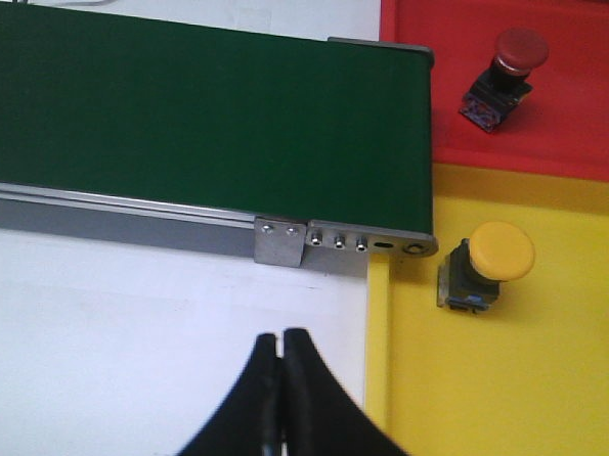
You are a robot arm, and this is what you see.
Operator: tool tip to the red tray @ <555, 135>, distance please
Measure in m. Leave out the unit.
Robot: 0.404
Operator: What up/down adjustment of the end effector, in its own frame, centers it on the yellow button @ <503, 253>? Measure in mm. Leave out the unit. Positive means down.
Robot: 44
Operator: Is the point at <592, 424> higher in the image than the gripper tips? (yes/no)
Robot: No
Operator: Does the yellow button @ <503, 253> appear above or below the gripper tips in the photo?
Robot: Above
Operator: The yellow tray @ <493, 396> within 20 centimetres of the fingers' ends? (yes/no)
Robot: No
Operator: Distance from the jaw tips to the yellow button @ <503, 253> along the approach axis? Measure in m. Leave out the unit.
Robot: 0.176
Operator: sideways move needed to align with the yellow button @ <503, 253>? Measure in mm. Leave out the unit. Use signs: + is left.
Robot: -127
